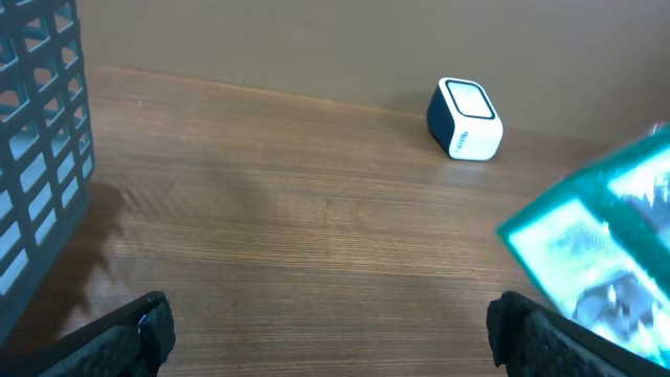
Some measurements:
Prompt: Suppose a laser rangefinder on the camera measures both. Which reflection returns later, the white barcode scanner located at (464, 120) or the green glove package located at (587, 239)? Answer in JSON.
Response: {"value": "the white barcode scanner"}

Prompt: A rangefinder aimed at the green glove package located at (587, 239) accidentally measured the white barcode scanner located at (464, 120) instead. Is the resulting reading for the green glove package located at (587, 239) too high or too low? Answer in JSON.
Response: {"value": "too high"}

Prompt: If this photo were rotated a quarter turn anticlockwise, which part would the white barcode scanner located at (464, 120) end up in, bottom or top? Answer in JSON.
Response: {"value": "top"}

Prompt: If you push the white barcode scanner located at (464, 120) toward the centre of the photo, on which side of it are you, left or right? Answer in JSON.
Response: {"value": "right"}

